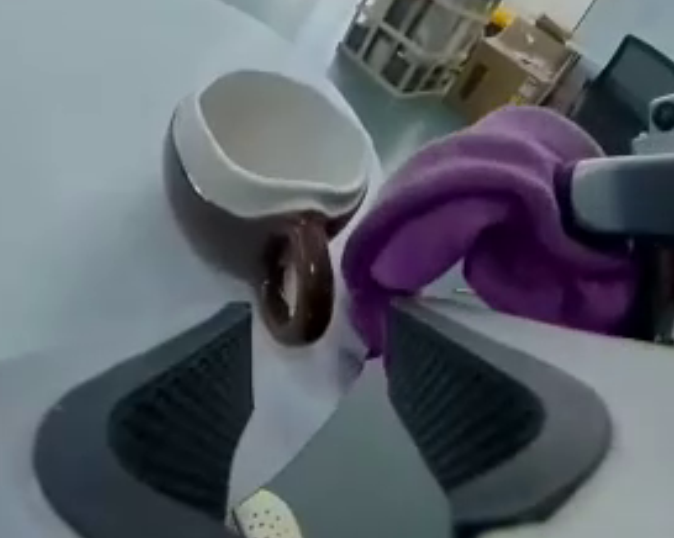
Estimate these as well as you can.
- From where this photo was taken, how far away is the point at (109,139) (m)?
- approximately 0.191 meters
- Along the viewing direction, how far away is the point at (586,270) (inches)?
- approximately 4.9 inches
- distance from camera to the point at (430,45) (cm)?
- approximately 181.3 centimeters
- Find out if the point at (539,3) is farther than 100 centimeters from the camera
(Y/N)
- Y
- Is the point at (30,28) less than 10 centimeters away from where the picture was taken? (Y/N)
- N
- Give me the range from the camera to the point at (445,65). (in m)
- approximately 2.079 meters
